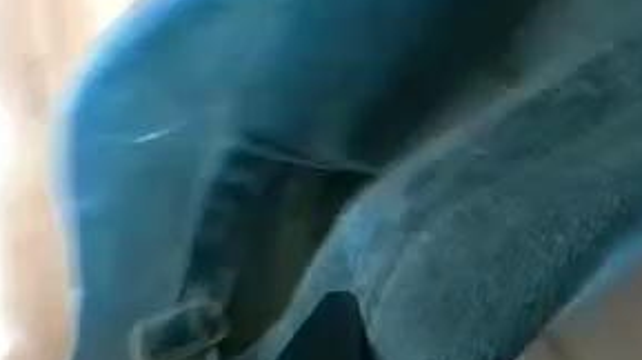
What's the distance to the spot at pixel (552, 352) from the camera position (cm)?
17.4 cm
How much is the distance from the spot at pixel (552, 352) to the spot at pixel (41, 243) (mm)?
186 mm
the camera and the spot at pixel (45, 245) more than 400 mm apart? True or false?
false
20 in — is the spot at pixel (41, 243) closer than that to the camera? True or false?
true
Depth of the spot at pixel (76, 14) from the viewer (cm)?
29.1 cm
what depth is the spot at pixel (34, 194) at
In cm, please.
27.4 cm
